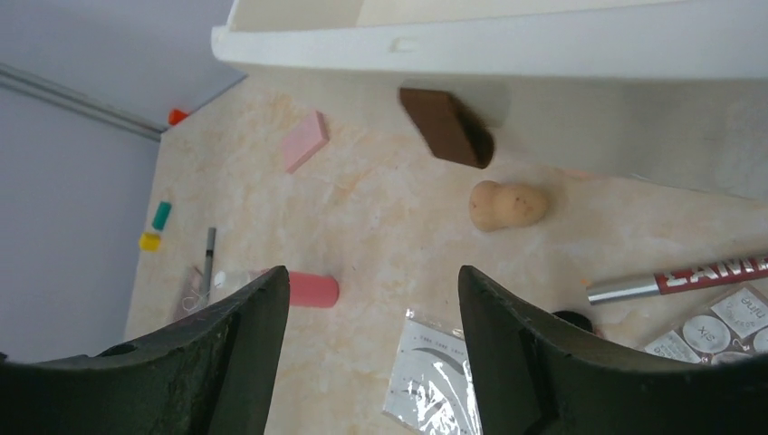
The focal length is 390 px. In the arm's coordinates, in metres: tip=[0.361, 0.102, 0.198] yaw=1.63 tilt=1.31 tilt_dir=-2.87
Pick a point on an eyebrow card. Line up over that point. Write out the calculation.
Eyebrow card: at (435, 376)
Where the gripper would land: (533, 319)
Error right in the picture ≈ -0.085 m
Error up in the picture ≈ -0.039 m
Picture right, in the arm's axes = (cos(yaw), sin(yaw)) = (cos(1.63), sin(1.63)) = (-0.059, 0.998)
Picture up, in the arm's axes = (-sin(yaw), cos(yaw)) = (-0.998, -0.059)
Move = error right × picture right + error up × picture up = -0.085 × (-0.059, 0.998) + (-0.039) × (-0.998, -0.059) = (0.044, -0.083) m
Target = tip + move = (0.361, 0.102) + (0.044, -0.083) = (0.405, 0.019) m
Distance to move = √(0.044² + (-0.083)²) = 0.094 m
Lined up before moving (within 0.02 m)? 0.094 ≥ 0.02, so no
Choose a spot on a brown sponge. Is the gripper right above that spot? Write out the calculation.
Brown sponge: at (448, 127)
Where the gripper would land: (533, 319)
Error right in the picture ≈ 0.046 m (measured parallel to the ground, though from here the point appears left of the landing spot)
Error up in the picture ≈ 0.035 m
Picture right, in the arm's axes = (cos(yaw), sin(yaw)) = (cos(1.63), sin(1.63)) = (-0.059, 0.998)
Picture up, in the arm's axes = (-sin(yaw), cos(yaw)) = (-0.998, -0.059)
Move = error right × picture right + error up × picture up = 0.046 × (-0.059, 0.998) + 0.035 × (-0.998, -0.059) = (-0.038, 0.044) m
Target = tip + move = (0.361, 0.102) + (-0.038, 0.044) = (0.323, 0.146) m
Distance to move = √((-0.038)² + 0.044²) = 0.058 m
Lined up (within 0.02 m)? 0.058 ≥ 0.02, so no
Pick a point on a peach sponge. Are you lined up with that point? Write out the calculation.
Peach sponge: at (507, 205)
Where the gripper would land: (533, 319)
Error right in the picture ≈ 0.004 m
Error up in the picture ≈ 0.076 m
Picture right, in the arm's axes = (cos(yaw), sin(yaw)) = (cos(1.63), sin(1.63)) = (-0.059, 0.998)
Picture up, in the arm's axes = (-sin(yaw), cos(yaw)) = (-0.998, -0.059)
Move = error right × picture right + error up × picture up = 0.004 × (-0.059, 0.998) + 0.076 × (-0.998, -0.059) = (-0.076, 0.000) m
Target = tip + move = (0.361, 0.102) + (-0.076, 0.000) = (0.285, 0.102) m
Distance to move = √((-0.076)² + 0.000²) = 0.076 m
Lined up (within 0.02 m)? 0.076 ≥ 0.02, so no
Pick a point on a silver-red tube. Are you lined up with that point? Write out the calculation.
Silver-red tube: at (679, 279)
Where the gripper would land: (533, 319)
Error right in the picture ≈ 0.092 m
Error up in the picture ≈ 0.015 m
Picture right, in the arm's axes = (cos(yaw), sin(yaw)) = (cos(1.63), sin(1.63)) = (-0.059, 0.998)
Picture up, in the arm's axes = (-sin(yaw), cos(yaw)) = (-0.998, -0.059)
Move = error right × picture right + error up × picture up = 0.092 × (-0.059, 0.998) + 0.015 × (-0.998, -0.059) = (-0.020, 0.091) m
Target = tip + move = (0.361, 0.102) + (-0.020, 0.091) = (0.341, 0.193) m
Distance to move = √((-0.020)² + 0.091²) = 0.093 m
Lined up (within 0.02 m)? 0.093 ≥ 0.02, so no
